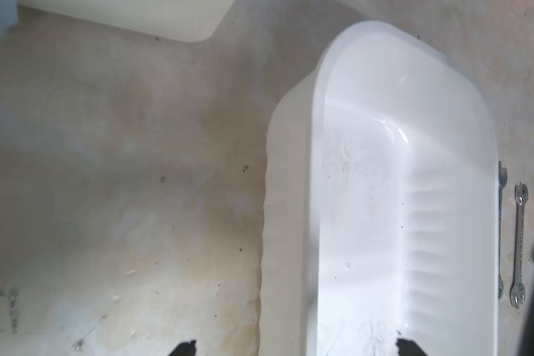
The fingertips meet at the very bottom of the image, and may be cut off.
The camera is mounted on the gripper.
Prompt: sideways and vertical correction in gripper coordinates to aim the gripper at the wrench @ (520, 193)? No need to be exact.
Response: It's 0.29 m to the right and 0.09 m down.

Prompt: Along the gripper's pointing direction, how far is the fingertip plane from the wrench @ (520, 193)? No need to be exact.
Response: Around 0.28 m to go.

